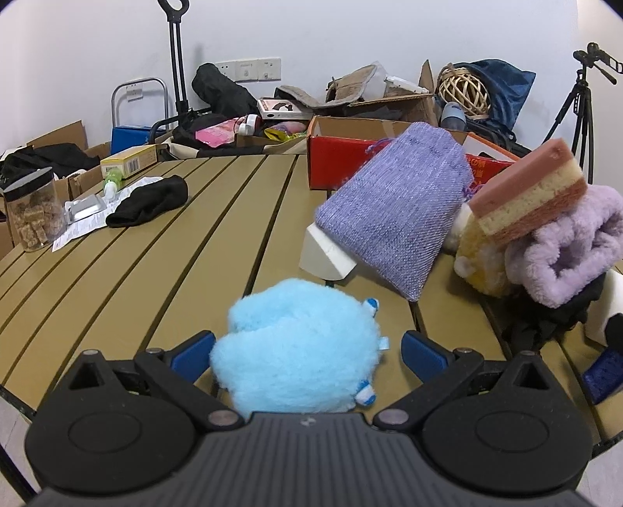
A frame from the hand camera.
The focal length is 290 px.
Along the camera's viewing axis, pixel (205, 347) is 0.129m out.
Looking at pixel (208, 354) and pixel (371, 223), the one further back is pixel (371, 223).
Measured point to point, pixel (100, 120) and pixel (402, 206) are 1.462m apart.
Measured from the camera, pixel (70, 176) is 0.533m away.
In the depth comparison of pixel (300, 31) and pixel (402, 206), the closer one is pixel (402, 206).
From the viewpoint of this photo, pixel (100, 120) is 0.986m away.
